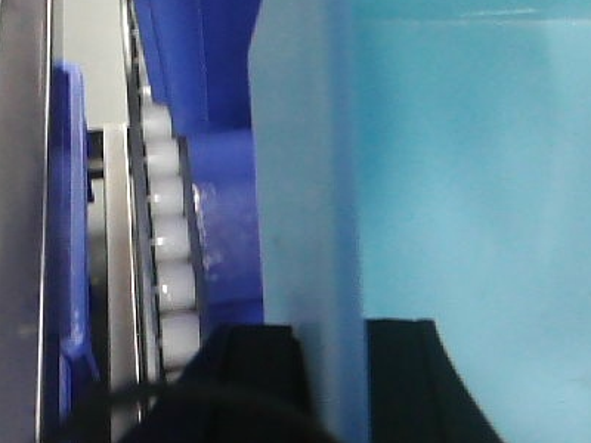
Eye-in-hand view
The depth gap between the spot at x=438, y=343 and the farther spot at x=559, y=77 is 12.7 cm.
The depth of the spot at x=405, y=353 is 10.0 cm.
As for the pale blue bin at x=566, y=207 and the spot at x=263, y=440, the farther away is the pale blue bin at x=566, y=207.
